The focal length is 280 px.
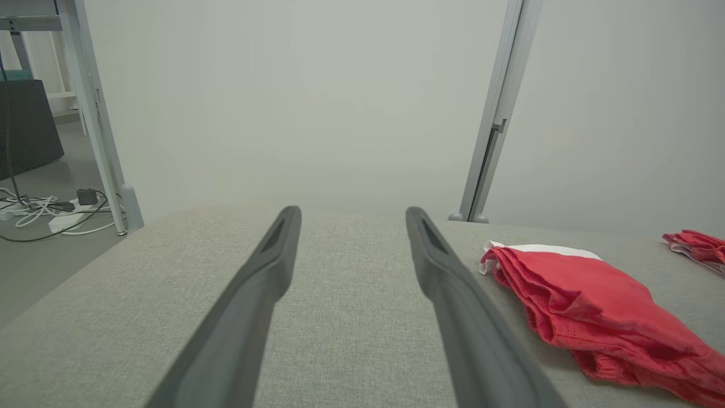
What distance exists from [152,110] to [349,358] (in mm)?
830

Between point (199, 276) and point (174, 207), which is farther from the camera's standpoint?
point (174, 207)

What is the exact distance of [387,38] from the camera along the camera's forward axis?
2.039 ft

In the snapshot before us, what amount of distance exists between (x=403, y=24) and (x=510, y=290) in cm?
57.7

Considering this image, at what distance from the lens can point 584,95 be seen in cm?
63.6

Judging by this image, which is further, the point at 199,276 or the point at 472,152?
the point at 472,152

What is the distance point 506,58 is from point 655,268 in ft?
1.62

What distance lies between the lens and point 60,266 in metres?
0.88

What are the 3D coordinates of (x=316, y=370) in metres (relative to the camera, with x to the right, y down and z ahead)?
(-0.036, 0.139, 0.218)

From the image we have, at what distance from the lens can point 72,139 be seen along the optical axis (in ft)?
6.90

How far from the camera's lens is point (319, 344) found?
0.785 feet

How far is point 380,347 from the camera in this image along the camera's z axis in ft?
0.78

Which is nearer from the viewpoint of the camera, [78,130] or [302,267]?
[302,267]

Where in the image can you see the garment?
(589, 294)

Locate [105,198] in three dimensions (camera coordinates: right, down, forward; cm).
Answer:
(-115.6, 1.2, 121.7)

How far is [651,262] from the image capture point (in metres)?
0.39

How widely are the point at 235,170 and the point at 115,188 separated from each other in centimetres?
50.3

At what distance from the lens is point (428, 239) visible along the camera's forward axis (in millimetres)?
90
